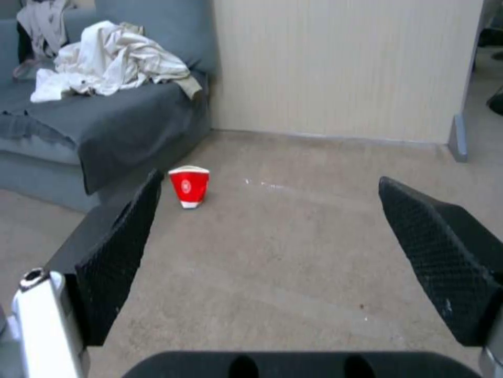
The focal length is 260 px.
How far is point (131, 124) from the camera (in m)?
0.930
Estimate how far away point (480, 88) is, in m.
1.647
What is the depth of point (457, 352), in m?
0.479
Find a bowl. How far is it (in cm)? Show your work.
Location: (189, 187)
Endpoints: (175, 192), (209, 178)
Size in the image = sqrt((209 - 175)**2 + (192 - 178)**2) = 37 px
Physical size ~ 12.9 cm
Depth = focal length * physical size / size in the image = 260 * 12.9 / 37 = 90.6 cm
